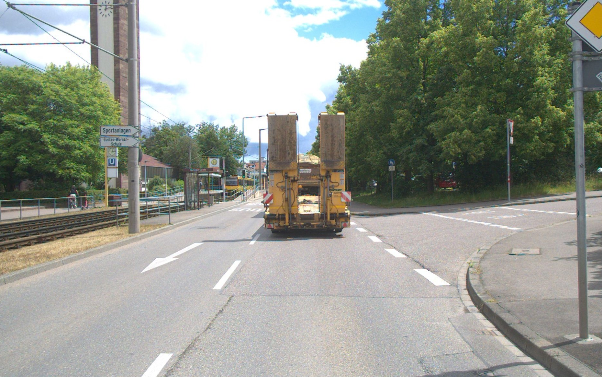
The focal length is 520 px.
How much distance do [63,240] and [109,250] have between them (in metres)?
4.19

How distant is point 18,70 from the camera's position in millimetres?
42992

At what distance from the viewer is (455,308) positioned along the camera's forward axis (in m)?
6.66

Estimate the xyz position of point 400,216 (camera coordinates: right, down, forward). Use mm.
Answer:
(4465, 1174, 23267)

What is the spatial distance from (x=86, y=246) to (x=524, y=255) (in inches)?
393

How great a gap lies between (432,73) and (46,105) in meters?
29.0

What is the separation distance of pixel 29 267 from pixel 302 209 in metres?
7.75

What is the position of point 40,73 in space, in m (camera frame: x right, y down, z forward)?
(-20.83, -8.76, 42.12)

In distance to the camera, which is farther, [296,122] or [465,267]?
[296,122]

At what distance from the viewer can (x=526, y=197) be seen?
83.0ft

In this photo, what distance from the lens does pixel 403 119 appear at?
31702 mm

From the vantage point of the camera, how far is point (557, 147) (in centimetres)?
2906

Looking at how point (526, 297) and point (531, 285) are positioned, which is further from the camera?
point (531, 285)

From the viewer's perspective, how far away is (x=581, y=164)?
3001cm

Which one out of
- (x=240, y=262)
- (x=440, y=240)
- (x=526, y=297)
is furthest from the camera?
(x=440, y=240)

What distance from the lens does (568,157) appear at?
100 ft

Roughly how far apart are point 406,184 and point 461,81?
17.8 metres

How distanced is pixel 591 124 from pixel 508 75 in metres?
5.54

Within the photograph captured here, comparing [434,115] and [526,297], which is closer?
[526,297]

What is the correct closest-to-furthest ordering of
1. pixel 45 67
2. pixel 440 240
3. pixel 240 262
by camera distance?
1. pixel 240 262
2. pixel 440 240
3. pixel 45 67

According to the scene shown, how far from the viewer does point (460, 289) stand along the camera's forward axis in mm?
7751

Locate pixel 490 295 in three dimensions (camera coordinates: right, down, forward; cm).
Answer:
(246, 133, 675)

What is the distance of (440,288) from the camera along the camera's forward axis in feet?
25.6
